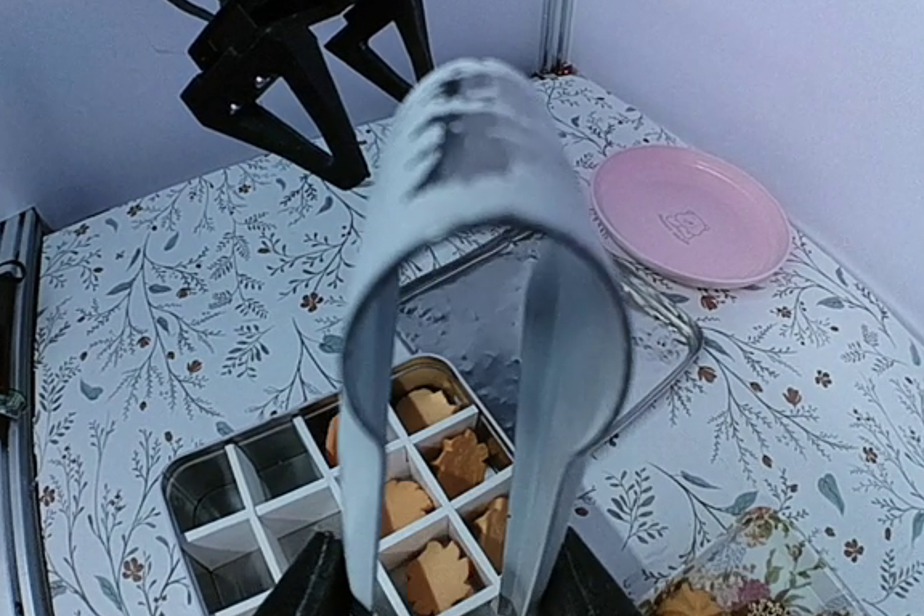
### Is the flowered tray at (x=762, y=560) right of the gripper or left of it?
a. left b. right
b. right

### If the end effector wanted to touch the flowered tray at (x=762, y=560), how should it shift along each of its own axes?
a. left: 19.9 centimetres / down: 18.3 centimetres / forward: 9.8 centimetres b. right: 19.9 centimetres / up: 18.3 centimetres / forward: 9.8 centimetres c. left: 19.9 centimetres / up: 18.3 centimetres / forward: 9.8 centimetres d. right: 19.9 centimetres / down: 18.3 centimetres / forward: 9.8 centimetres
d. right: 19.9 centimetres / down: 18.3 centimetres / forward: 9.8 centimetres

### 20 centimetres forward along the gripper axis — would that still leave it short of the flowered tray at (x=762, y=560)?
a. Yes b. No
b. No

